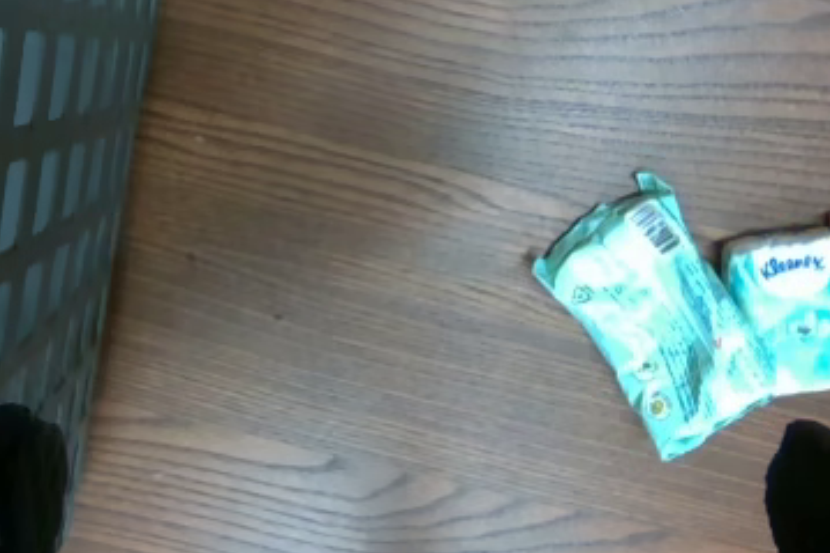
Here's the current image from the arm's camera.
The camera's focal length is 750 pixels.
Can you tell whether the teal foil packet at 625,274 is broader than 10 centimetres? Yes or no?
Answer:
no
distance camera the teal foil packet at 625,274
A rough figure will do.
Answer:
~14 inches
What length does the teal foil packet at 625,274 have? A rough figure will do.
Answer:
~5 inches
